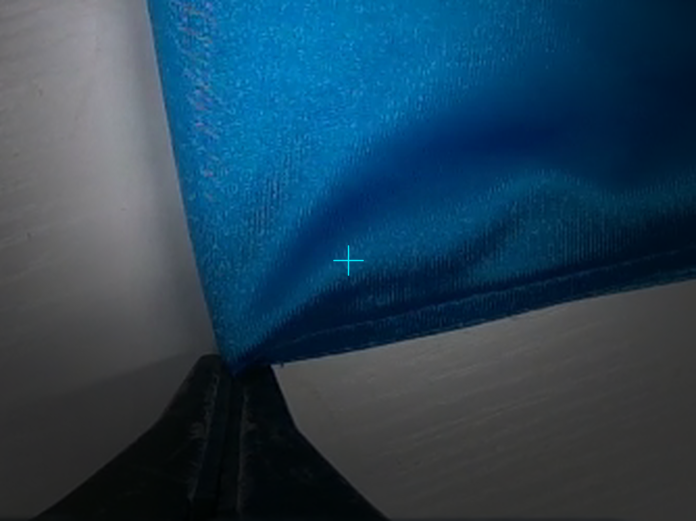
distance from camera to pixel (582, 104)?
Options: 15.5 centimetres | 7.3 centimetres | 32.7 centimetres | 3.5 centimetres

15.5 centimetres

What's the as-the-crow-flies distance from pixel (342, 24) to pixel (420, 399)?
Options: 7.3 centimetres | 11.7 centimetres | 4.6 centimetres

7.3 centimetres

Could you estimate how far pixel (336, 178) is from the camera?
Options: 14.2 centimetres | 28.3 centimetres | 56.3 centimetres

14.2 centimetres

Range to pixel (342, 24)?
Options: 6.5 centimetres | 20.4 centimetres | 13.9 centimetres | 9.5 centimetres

13.9 centimetres

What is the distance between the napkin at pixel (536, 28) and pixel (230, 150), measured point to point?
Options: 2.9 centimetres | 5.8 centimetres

5.8 centimetres

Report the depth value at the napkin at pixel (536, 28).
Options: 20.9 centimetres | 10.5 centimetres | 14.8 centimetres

14.8 centimetres

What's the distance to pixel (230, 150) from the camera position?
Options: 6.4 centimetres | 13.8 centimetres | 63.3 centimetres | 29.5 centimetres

13.8 centimetres

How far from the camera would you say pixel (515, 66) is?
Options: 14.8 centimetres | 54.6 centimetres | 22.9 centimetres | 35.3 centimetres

14.8 centimetres

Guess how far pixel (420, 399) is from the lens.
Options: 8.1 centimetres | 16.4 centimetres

16.4 centimetres

